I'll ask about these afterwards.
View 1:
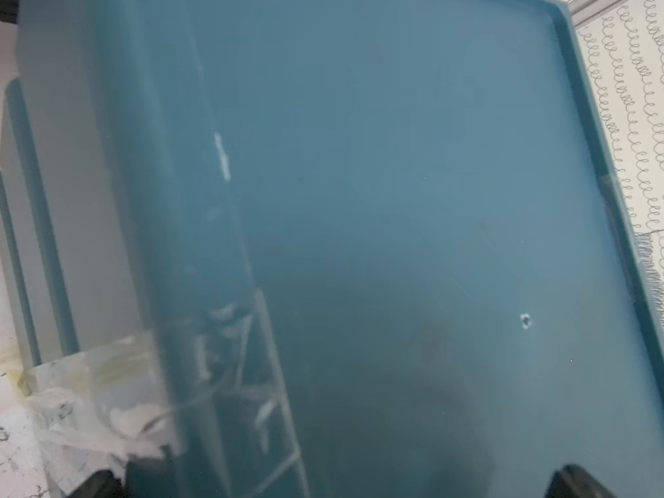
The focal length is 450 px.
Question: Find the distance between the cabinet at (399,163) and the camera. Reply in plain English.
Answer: Along the camera's viewing axis, the cabinet at (399,163) is 10.2 cm out.

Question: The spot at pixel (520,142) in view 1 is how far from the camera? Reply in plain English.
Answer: The estimated depth of the spot at pixel (520,142) in view 1 from the camera is 14.1 cm.

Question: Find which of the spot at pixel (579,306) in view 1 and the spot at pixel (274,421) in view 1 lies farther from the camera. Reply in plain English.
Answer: Of the spot at pixel (579,306) in view 1 and the spot at pixel (274,421) in view 1, the one sitting further away is the spot at pixel (579,306) in view 1.

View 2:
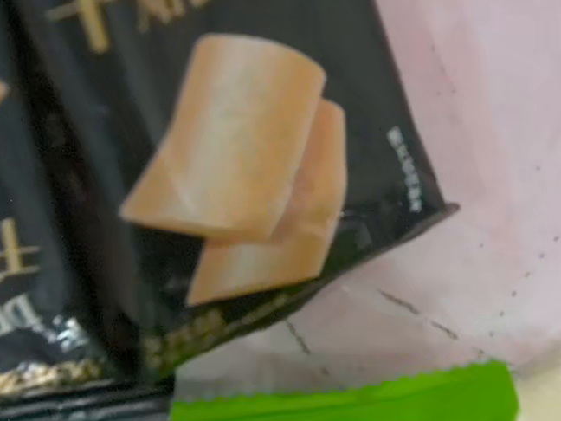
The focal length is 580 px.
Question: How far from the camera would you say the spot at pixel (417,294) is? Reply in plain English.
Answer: Along the camera's viewing axis, the spot at pixel (417,294) is 10.6 cm out.

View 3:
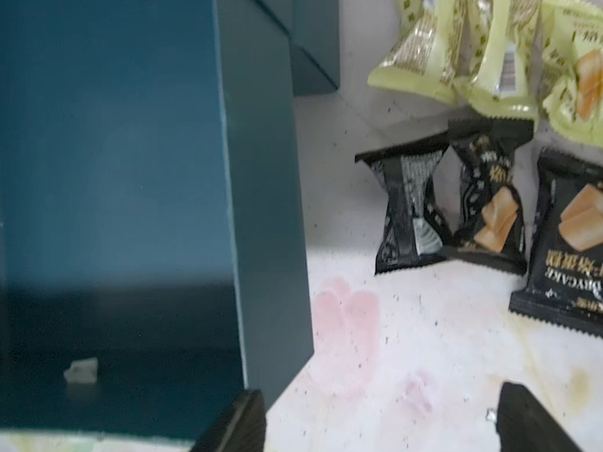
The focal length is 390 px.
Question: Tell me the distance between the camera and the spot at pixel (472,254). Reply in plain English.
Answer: The spot at pixel (472,254) lies at roughly 20.2 cm from the camera.

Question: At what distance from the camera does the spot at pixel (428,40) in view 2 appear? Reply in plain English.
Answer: From the lens, the spot at pixel (428,40) in view 2 is about 9.2 cm away.

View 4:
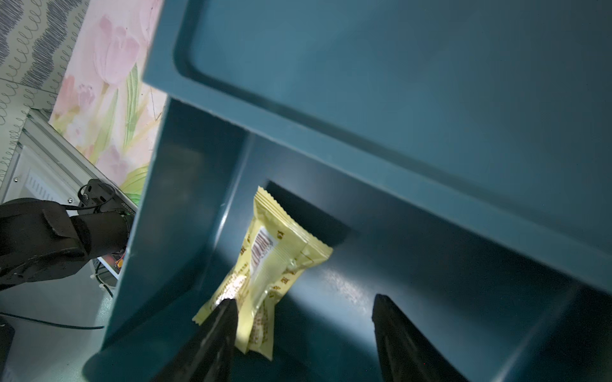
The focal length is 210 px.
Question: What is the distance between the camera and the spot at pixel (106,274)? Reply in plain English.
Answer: The spot at pixel (106,274) is at a depth of 35.2 cm.

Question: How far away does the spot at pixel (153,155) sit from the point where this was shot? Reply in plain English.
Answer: The spot at pixel (153,155) is at a depth of 8.1 cm.

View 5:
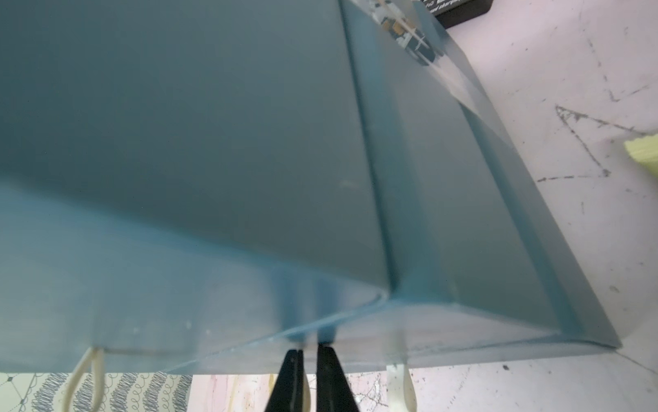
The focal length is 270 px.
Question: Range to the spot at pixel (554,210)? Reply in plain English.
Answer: The z-distance from the camera to the spot at pixel (554,210) is 16.6 cm.

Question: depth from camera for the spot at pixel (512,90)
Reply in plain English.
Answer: The distance from the camera to the spot at pixel (512,90) is 20.5 cm.

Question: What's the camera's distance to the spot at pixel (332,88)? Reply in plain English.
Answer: From the lens, the spot at pixel (332,88) is about 6.2 cm away.

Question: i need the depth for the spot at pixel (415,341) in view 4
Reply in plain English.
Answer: Looking through the camera, the spot at pixel (415,341) in view 4 is about 7.0 cm away.

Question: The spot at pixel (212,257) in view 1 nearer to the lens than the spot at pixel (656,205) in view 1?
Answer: Yes.

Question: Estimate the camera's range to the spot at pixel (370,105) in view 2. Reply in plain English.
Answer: The distance between the lens and the spot at pixel (370,105) in view 2 is 7.7 cm.

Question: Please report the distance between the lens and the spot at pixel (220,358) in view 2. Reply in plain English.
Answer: The spot at pixel (220,358) in view 2 has a depth from the camera of 10.8 cm.

